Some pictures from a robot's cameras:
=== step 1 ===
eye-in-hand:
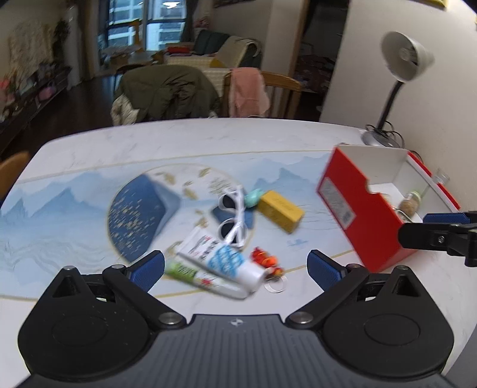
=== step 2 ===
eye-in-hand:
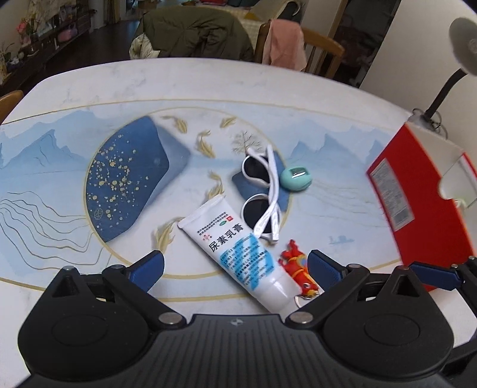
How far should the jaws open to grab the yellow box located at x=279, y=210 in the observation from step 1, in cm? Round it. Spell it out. Four centimetres
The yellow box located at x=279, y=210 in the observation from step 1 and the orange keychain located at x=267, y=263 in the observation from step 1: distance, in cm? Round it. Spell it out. Nine centimetres
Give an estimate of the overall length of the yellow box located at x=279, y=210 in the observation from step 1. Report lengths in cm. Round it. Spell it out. Seven centimetres
